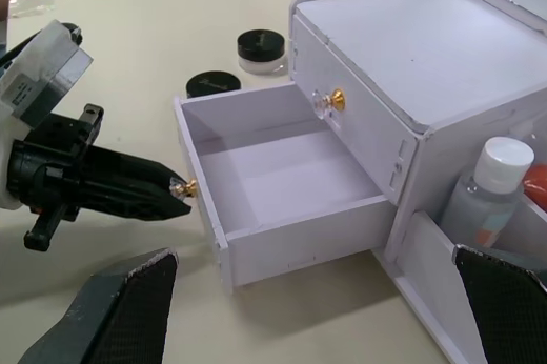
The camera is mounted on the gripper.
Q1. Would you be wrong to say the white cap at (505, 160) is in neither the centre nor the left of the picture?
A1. no

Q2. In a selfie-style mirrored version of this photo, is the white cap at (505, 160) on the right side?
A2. no

